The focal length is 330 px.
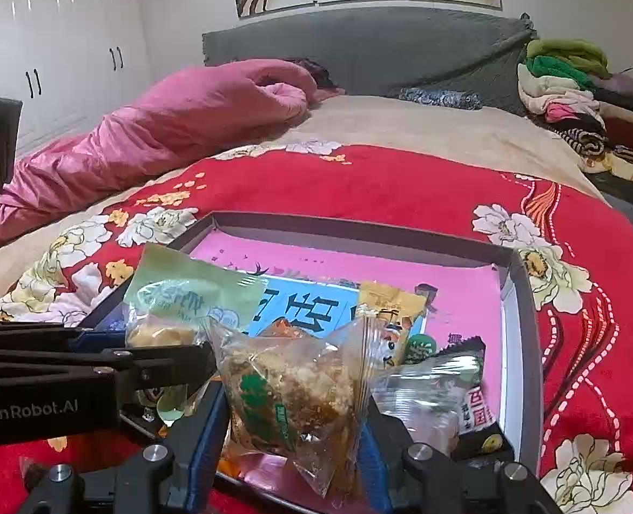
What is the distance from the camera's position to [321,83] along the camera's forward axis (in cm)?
175.0

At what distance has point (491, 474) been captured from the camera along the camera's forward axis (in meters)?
0.064

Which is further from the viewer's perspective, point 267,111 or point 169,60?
point 169,60

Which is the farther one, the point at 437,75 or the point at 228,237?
the point at 437,75

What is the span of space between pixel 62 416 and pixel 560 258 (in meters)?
0.379

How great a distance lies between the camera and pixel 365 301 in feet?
0.614

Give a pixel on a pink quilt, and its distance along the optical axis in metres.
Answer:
(163, 136), 0.684 metres

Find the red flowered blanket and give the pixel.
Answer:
(617, 357)

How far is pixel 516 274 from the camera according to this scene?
228 millimetres

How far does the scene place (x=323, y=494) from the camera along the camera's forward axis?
0.097 m

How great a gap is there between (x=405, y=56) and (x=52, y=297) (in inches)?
78.44

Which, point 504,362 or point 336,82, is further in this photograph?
point 336,82

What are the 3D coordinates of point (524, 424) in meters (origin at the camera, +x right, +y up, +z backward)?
(0.110, -0.080, -0.130)

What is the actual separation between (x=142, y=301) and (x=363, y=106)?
4.431ft

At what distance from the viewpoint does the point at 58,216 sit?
59.0cm

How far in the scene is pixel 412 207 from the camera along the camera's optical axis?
0.383 metres

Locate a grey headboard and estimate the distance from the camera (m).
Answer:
(374, 50), 1.685 m

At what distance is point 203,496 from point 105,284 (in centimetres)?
27.9

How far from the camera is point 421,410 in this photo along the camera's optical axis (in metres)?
0.110

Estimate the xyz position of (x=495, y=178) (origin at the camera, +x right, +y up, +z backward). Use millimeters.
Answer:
(288, 134, -471)
